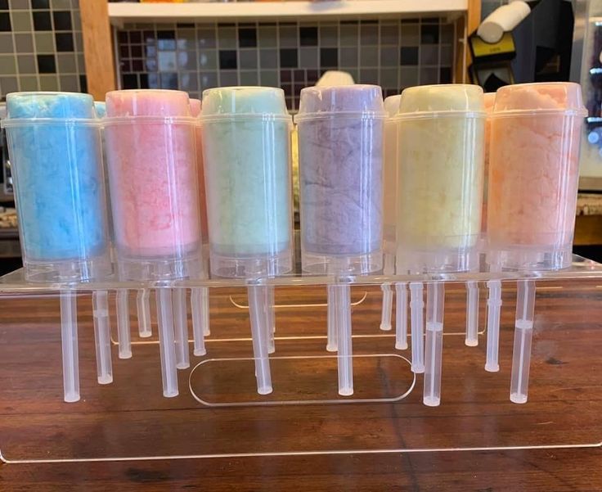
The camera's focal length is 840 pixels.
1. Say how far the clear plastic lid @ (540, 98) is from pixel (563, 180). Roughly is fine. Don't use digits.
Five centimetres
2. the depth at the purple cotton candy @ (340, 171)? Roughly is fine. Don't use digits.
Forty-seven centimetres
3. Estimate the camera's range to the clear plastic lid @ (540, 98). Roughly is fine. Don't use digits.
Forty-seven centimetres
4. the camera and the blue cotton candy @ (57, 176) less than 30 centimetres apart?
No
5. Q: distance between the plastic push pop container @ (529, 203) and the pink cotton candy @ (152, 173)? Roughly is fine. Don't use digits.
Twenty-one centimetres
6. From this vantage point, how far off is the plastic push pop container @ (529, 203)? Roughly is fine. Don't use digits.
Forty-eight centimetres
